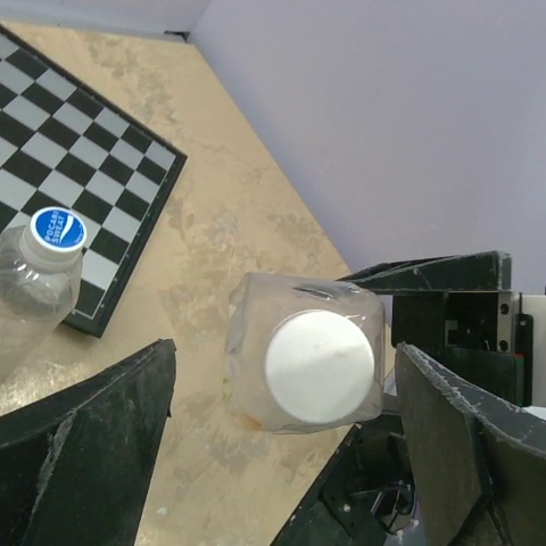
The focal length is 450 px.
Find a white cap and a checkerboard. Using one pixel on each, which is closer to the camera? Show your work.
White cap: at (320, 355), depth ≈ 15.3 cm
Checkerboard: at (30, 141), depth ≈ 47.5 cm
Comparison: 15.3 < 47.5
Closer to the camera: white cap
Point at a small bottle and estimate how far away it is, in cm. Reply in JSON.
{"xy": [22, 292], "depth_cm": 26.2}
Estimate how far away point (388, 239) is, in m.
0.795
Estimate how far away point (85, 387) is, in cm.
9.9
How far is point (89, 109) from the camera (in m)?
0.554
